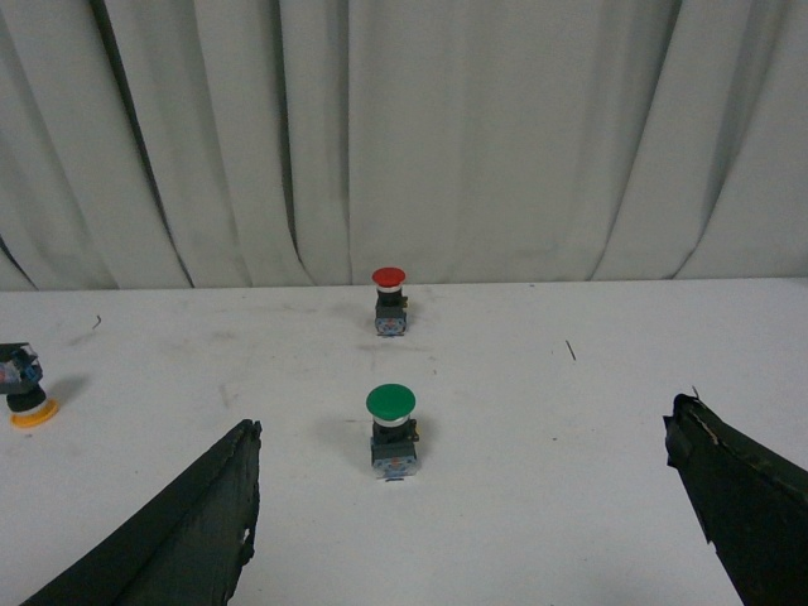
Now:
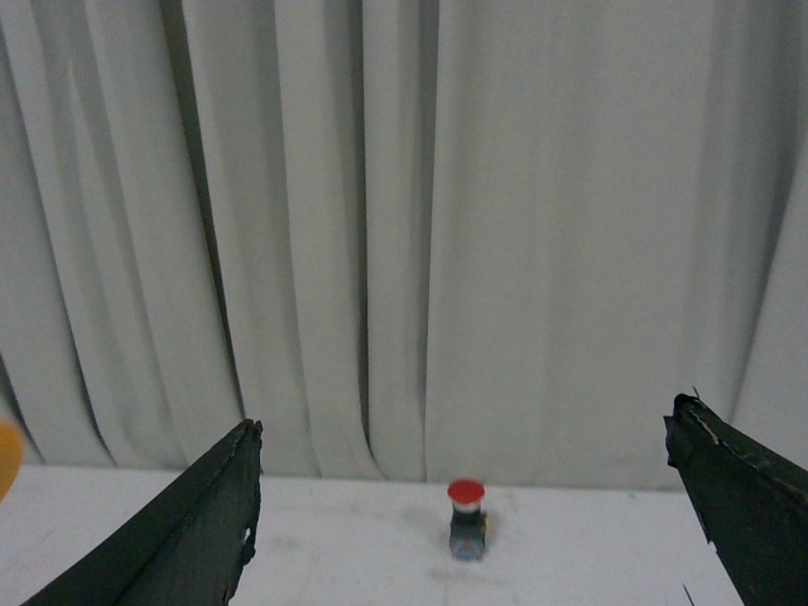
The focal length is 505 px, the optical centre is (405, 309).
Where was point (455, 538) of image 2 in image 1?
[380, 319]
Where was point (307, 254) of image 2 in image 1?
[217, 42]
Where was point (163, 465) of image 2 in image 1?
[87, 284]
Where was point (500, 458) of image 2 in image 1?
[419, 257]
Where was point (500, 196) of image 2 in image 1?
out of view
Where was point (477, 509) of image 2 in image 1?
[399, 291]
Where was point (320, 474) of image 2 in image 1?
[250, 282]
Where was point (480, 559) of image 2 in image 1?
[402, 335]
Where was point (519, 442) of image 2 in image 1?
[436, 240]
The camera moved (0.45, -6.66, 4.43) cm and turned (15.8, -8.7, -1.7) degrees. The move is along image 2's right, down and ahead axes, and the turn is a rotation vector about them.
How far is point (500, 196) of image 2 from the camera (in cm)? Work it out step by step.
Same point in image 1: out of view, so can't triangulate
Depth ≈ 51.1 cm
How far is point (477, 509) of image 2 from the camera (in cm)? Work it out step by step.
Same point in image 1: (399, 291)
Lens distortion: small
With the camera's turn undone = (399, 291) rotated by (-15.8, 8.7, 1.7) degrees = (476, 434)
Parallax in y = 434 − 509 = -75 px
Pixels from centre = 434 − 309 = 125 px
Depth = (focal length × move down − pixels from centre × move ahead) ÷ parallax = (505 × (-6.66) − 125 × 4.43) ÷ (-75) = (-3363.3 − 553.75) ÷ (-75) = -3917.05 ÷ (-75) = 52.2 cm
